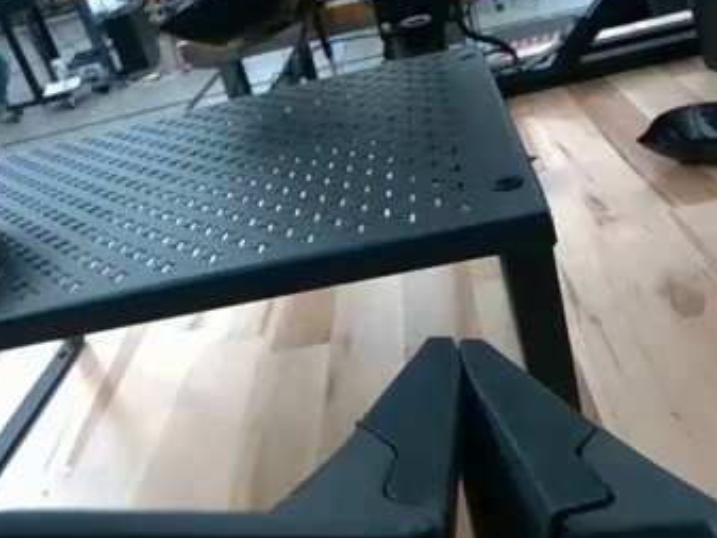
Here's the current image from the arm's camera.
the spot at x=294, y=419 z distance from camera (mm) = 360
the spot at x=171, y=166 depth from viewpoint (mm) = 318
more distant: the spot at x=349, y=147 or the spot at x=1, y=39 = spot at x=1, y=39
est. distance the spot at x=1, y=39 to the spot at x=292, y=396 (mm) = 4083
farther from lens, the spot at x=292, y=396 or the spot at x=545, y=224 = spot at x=292, y=396
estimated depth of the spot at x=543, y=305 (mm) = 207
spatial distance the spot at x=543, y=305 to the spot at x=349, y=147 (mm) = 109
